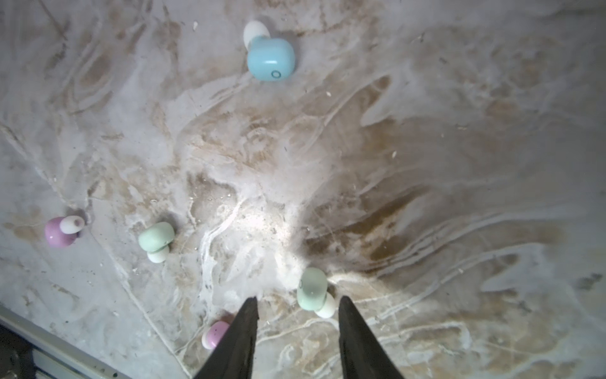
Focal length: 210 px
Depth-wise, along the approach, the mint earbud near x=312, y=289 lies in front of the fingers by 1.9 centimetres.
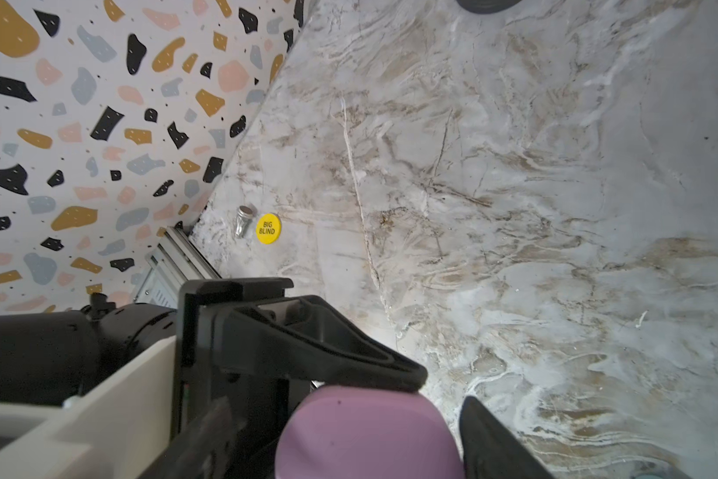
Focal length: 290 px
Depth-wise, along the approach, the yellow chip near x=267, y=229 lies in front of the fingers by 40.1 centimetres.
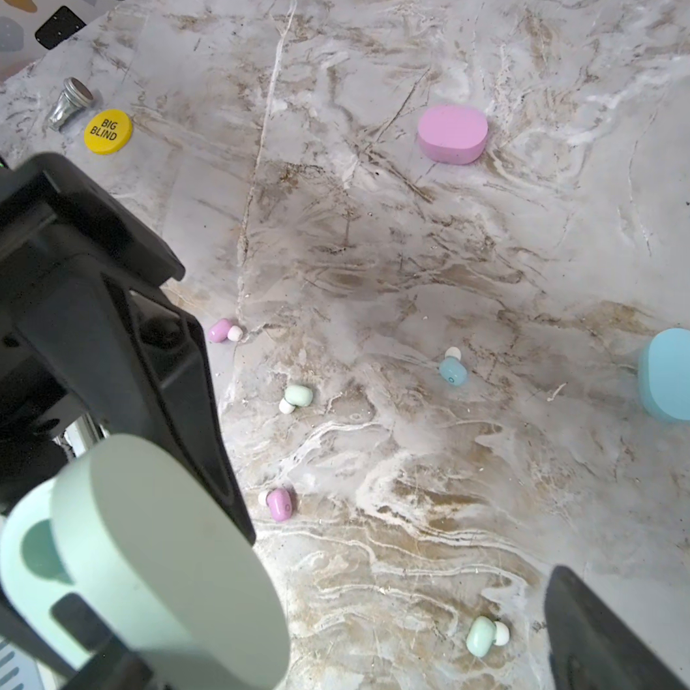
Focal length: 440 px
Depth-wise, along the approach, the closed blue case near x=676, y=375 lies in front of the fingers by 19.1 centimetres.
